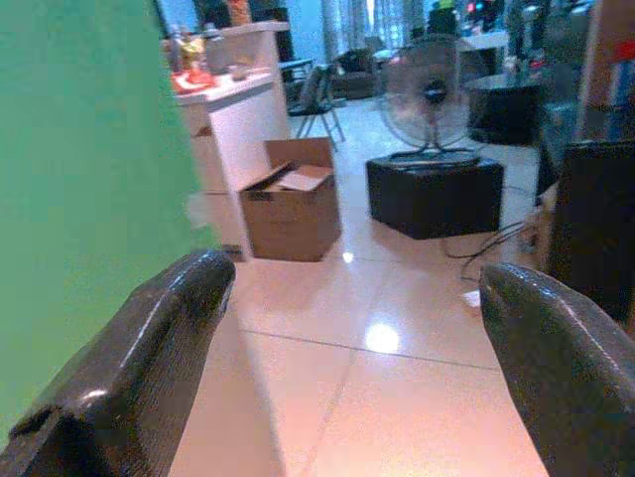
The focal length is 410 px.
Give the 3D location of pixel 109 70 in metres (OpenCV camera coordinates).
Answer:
(-0.198, -0.158, 0.383)

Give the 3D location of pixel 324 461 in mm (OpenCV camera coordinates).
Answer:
(12, 483, 873)

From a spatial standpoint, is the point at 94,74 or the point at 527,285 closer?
the point at 527,285

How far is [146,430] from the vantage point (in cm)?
6.5

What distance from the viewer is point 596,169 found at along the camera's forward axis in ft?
3.098

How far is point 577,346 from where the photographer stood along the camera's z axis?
6.8cm

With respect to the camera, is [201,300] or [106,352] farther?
[201,300]

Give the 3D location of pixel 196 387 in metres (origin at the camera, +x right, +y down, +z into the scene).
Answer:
(-0.027, 0.033, 0.088)

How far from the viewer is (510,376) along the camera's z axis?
0.292 ft

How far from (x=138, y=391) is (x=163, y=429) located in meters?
0.013

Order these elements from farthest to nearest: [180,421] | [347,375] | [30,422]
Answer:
[347,375] > [180,421] > [30,422]

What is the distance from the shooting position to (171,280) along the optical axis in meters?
0.081

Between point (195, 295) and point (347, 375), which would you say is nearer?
point (195, 295)

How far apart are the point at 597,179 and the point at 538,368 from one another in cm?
108.4

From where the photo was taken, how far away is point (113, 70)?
0.387 metres

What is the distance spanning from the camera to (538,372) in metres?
0.077

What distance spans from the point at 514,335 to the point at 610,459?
0.027 m

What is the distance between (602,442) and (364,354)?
110.9 centimetres

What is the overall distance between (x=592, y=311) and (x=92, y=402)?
8.3 cm

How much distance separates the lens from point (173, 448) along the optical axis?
3.01 inches

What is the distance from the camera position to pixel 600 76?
1.133m

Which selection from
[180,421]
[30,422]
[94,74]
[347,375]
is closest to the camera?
[30,422]

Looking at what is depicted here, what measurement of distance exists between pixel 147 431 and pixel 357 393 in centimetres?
102.3
